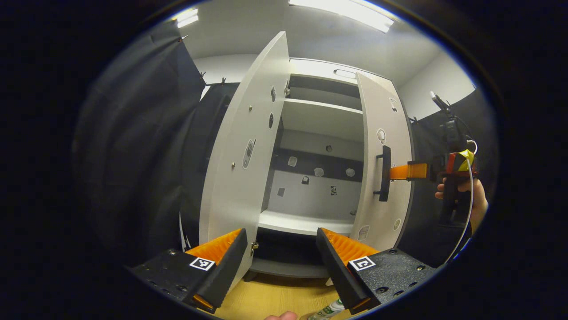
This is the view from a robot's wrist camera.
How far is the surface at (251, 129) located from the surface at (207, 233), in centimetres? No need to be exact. 18 cm
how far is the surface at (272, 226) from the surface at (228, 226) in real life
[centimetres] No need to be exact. 23 cm
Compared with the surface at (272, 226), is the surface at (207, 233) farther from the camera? nope
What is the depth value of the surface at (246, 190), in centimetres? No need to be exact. 24 cm
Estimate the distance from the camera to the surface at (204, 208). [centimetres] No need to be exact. 13 cm
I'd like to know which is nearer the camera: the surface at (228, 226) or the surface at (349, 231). the surface at (228, 226)
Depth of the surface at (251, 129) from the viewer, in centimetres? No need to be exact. 22 cm
